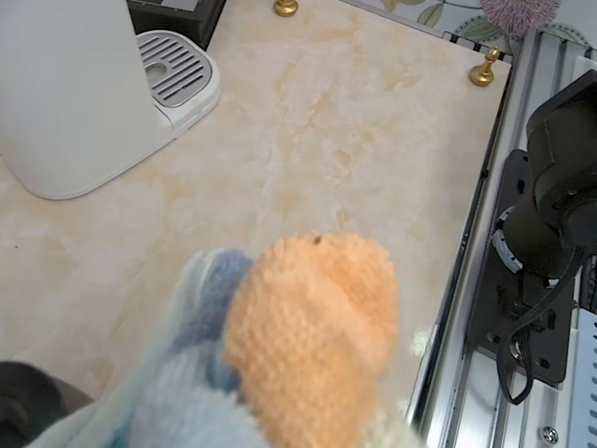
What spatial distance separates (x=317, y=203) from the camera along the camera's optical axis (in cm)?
39.8

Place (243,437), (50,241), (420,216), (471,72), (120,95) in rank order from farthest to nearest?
1. (471,72)
2. (420,216)
3. (50,241)
4. (120,95)
5. (243,437)

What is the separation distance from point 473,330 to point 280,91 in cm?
28.0

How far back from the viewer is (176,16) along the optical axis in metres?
0.46

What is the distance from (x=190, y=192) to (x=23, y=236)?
13.5cm

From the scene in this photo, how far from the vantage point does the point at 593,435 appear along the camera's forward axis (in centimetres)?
32.7

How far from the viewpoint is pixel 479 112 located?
0.47 meters

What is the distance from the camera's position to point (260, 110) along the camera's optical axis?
0.45 m

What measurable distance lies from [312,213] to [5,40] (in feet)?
0.82

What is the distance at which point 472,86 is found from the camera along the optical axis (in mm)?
491

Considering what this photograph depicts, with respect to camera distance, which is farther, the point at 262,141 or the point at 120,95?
the point at 262,141

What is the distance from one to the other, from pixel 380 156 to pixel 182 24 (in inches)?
9.74

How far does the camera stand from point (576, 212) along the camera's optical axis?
271 mm

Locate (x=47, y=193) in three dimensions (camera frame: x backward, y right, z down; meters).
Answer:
(-0.370, -0.211, -0.026)

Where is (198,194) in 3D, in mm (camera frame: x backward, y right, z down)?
(-391, -88, -27)

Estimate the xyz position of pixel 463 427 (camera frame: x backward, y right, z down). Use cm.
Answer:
(-32.6, 11.4, 12.9)

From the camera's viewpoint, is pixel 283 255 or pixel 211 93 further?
pixel 211 93

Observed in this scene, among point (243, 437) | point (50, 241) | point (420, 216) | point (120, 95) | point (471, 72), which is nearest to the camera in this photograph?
point (243, 437)

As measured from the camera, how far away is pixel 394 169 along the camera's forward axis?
0.42m

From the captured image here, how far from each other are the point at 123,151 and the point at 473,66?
393mm

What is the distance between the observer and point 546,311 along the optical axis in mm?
354

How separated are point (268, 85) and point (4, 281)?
0.951ft

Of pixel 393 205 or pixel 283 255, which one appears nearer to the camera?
pixel 283 255
